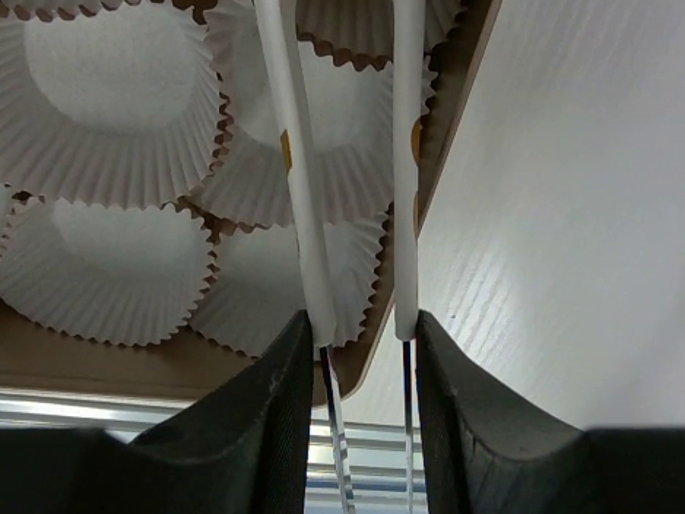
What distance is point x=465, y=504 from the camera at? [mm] 63 millimetres.
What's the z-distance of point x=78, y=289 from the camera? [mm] 208 millimetres.
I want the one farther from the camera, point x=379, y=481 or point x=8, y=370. Point x=379, y=481.
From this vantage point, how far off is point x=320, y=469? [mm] 342 millimetres.
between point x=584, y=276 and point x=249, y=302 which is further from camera Point x=584, y=276.
